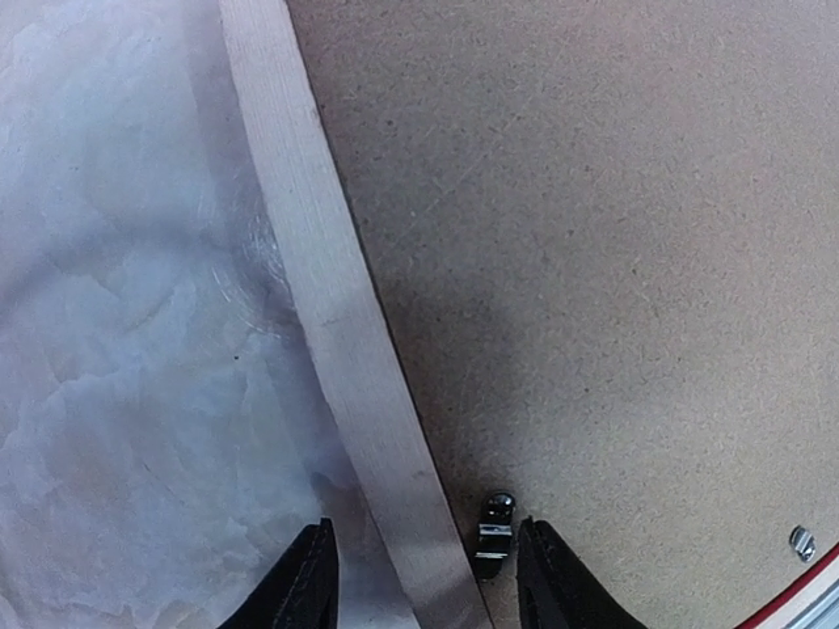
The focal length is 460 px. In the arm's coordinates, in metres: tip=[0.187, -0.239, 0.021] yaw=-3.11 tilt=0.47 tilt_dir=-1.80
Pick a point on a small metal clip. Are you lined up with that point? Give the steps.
Small metal clip: pixel (500, 505)
Going straight down, the gripper lands at: (426, 544)
Offset right in the picture ≈ 0.020 m
Offset up in the picture ≈ 0.003 m
Picture right, in the arm's axes = (cos(yaw), sin(yaw)) = (cos(-3.11), sin(-3.11)) = (-1.000, -0.032)
Picture up, in the arm's axes = (-sin(yaw), cos(yaw)) = (0.032, -1.000)
Move = offset right × picture right + offset up × picture up = 0.020 × (-1.000, -0.032) + 0.003 × (0.032, -1.000) = (-0.020, -0.004) m
New position = tip + move = (0.187, -0.239) + (-0.020, -0.004) = (0.167, -0.243) m
Distance to move = √((-0.020)² + (-0.004)²) = 0.02040 m
Lined up (within 0.02 m)? 0.02040 ≥ 0.02, so no
